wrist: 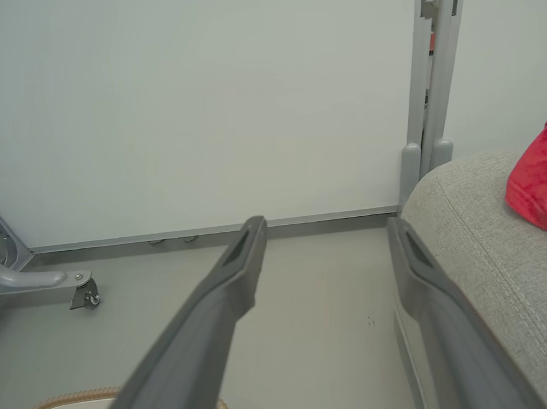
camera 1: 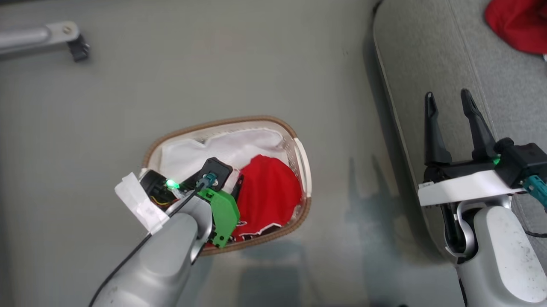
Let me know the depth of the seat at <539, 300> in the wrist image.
18.8 centimeters
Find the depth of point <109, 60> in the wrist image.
55.7 centimeters
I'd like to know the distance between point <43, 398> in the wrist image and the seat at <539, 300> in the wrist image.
76.7 centimeters
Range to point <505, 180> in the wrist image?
27.8 centimeters
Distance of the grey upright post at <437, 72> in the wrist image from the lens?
52.6 centimeters
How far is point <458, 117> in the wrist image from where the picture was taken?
56.5 centimeters
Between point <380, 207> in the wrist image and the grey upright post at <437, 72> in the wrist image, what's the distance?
31.2 centimeters
